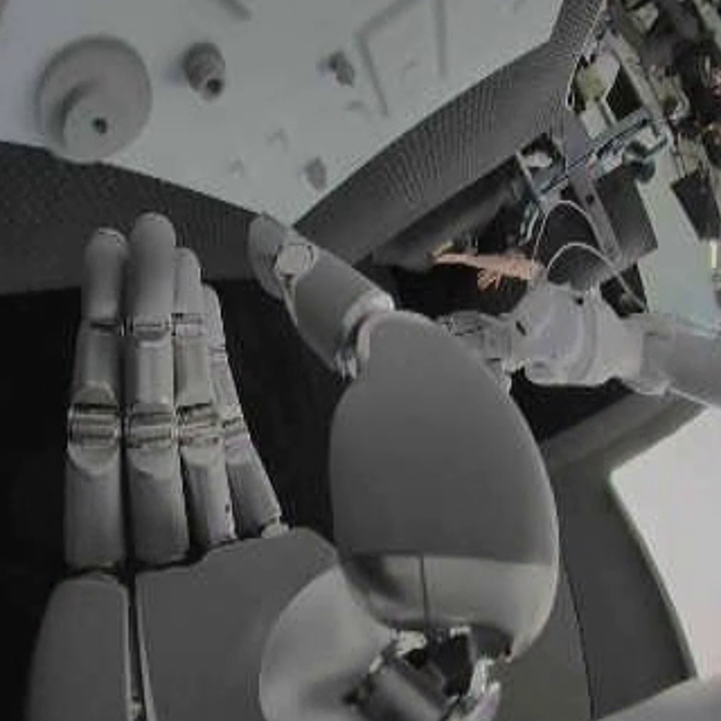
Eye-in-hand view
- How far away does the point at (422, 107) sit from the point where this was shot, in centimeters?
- 28.5 cm
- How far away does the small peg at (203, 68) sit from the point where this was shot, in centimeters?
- 11.6 cm
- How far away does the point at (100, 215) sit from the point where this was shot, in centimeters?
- 16.3 cm
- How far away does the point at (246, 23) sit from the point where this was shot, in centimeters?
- 11.7 cm
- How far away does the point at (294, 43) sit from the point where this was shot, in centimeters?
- 14.6 cm
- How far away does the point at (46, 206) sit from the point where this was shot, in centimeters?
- 11.7 cm
